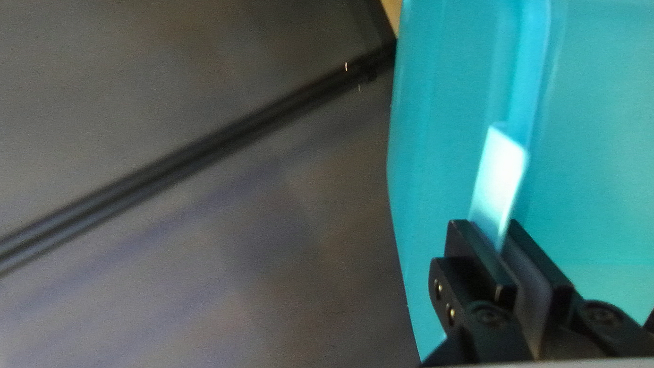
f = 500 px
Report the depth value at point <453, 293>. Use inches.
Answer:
around 4.7 inches
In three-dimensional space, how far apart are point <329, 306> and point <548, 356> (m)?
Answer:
around 0.775 metres
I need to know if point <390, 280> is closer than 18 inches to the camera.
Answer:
no
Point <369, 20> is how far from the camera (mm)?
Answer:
around 837 millimetres
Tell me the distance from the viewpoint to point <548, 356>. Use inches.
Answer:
around 3.0 inches
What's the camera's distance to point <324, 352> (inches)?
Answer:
around 32.7 inches
